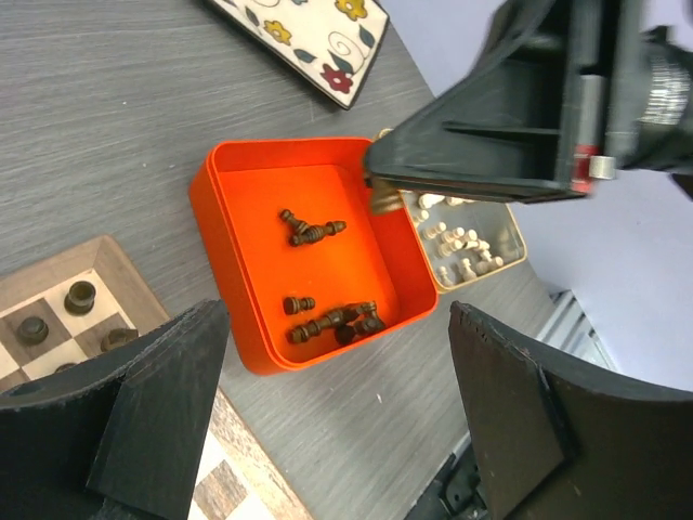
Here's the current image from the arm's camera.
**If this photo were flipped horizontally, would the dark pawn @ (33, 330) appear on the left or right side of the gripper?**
right

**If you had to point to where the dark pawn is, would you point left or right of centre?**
left

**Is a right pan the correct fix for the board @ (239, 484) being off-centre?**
no

